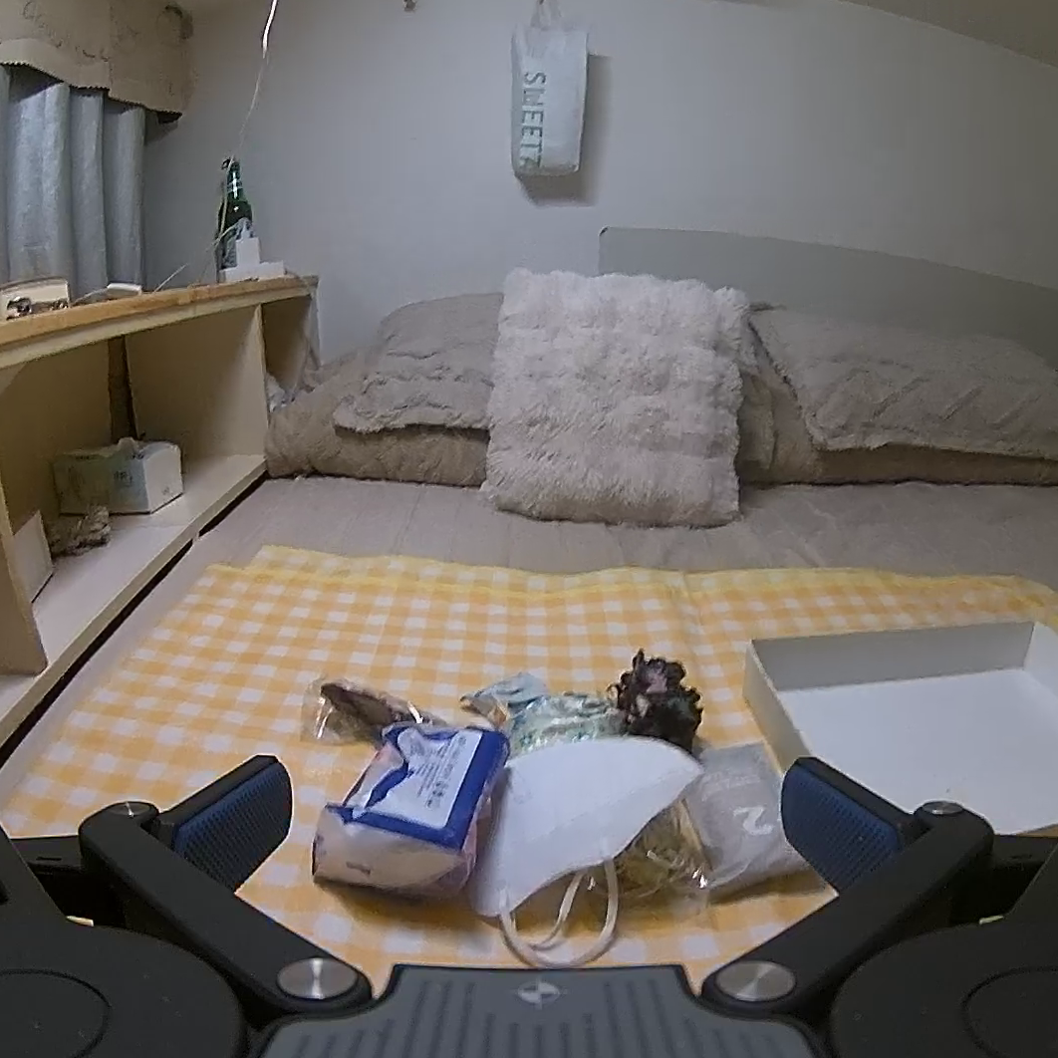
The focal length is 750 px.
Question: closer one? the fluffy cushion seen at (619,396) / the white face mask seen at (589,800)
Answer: the white face mask

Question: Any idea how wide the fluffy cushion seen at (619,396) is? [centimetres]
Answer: approximately 35.2 centimetres

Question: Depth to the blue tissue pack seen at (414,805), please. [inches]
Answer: approximately 14.8 inches

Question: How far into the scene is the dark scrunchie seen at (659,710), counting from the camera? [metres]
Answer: approximately 0.515 metres

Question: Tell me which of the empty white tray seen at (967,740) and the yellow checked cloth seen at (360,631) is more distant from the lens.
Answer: the yellow checked cloth

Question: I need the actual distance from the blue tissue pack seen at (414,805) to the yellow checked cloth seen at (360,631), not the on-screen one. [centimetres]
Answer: approximately 33.9 centimetres

